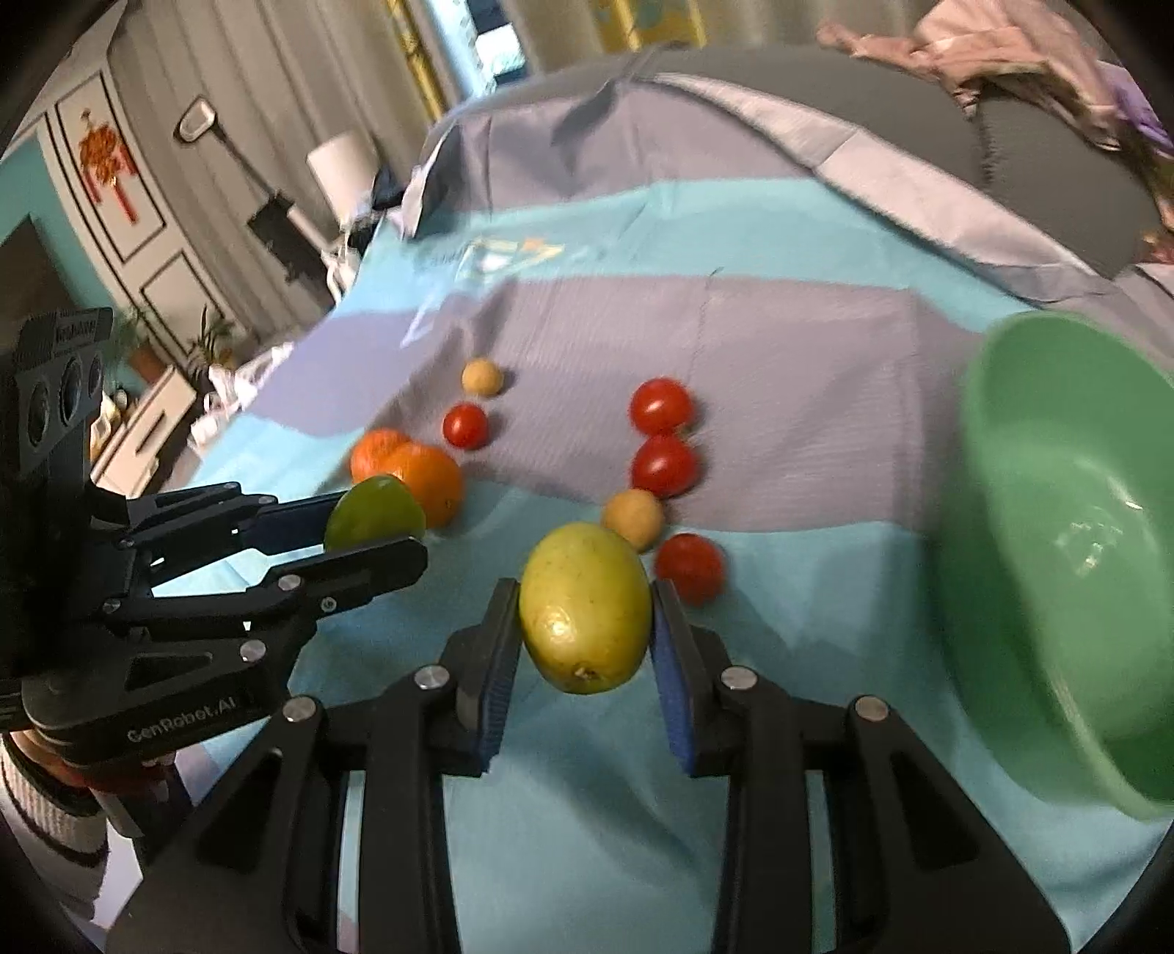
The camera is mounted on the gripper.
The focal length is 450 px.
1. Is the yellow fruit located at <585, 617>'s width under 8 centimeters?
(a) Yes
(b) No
(a)
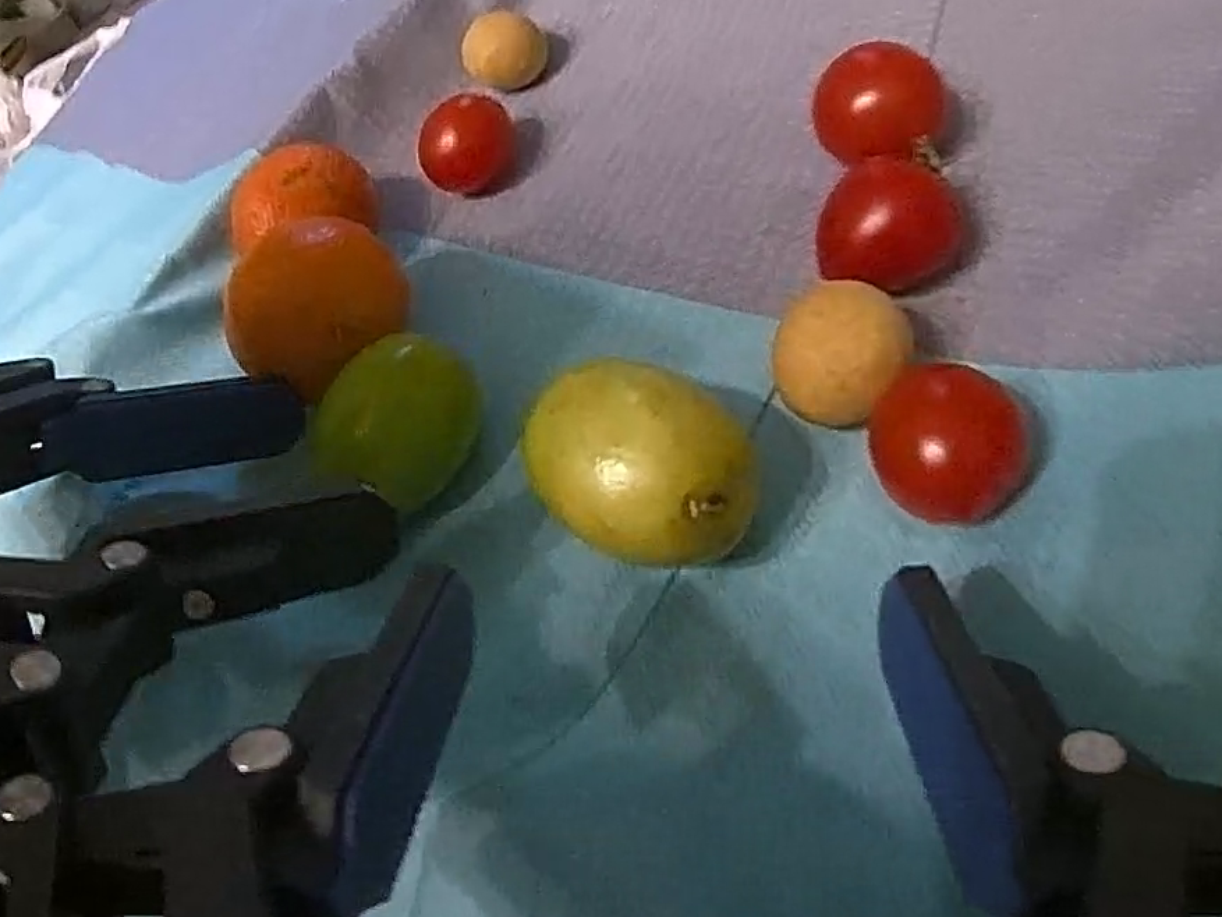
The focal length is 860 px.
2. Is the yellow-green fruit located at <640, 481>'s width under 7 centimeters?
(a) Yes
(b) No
(a)
